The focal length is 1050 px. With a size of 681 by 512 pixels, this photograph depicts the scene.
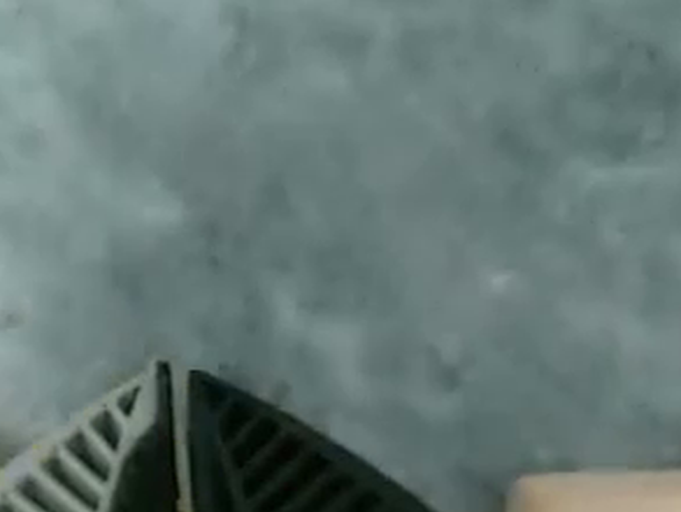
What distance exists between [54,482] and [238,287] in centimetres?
3.3

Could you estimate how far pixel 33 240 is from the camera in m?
0.118

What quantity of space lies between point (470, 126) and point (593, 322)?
0.091 ft

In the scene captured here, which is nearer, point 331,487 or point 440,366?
point 331,487

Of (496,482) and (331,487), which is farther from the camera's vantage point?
(496,482)

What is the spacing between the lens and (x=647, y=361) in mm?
128

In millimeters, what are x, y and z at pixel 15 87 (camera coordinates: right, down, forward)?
(-36, -19, 116)

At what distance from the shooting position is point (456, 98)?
0.396ft

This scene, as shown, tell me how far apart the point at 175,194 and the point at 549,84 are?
1.75 inches

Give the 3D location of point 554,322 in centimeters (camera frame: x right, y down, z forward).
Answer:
(2.5, 0.8, 12.6)

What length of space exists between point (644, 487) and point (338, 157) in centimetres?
5.4

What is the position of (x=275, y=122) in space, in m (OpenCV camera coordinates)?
(-0.007, -0.015, 0.120)

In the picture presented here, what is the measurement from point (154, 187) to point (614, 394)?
0.198 feet

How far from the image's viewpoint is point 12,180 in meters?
0.118

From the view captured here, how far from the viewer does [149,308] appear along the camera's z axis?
122 mm

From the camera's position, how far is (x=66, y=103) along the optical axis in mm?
118

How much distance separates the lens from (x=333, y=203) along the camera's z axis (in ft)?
0.399

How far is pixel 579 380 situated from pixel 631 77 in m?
0.036

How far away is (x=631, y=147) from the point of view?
0.123 meters

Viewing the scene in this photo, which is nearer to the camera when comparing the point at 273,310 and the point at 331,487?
the point at 331,487

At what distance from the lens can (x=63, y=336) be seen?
0.121 meters
